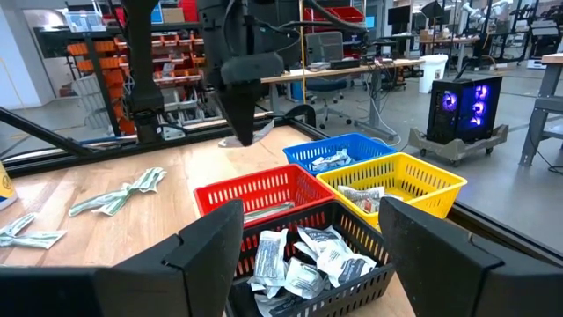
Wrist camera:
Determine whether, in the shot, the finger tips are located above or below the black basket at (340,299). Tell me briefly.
In the shot, the finger tips are above the black basket at (340,299).
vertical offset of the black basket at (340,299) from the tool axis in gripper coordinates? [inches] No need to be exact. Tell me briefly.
The gripper should go 5 inches down.
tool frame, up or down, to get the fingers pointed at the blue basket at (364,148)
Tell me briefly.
It's down in the gripper's frame.
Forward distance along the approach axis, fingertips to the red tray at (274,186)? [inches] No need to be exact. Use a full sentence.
Along the tool axis, the red tray at (274,186) sits beyond the tool tip by 11 inches.
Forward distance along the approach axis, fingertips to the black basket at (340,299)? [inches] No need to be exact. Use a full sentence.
Along the tool axis, the black basket at (340,299) sits beyond the tool tip by 3 inches.
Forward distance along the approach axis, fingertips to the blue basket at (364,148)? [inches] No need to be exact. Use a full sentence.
Along the tool axis, the blue basket at (364,148) sits beyond the tool tip by 15 inches.
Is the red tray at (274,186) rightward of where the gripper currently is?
no
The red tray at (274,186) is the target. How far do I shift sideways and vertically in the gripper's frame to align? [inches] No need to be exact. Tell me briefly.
Go 1 inch to the left and 5 inches down.
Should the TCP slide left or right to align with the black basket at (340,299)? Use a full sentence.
To reach the black basket at (340,299), the hand has to go right.
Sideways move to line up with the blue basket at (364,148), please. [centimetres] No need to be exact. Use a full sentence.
To be in line with the blue basket at (364,148), the fingertips should slide 13 centimetres to the right.
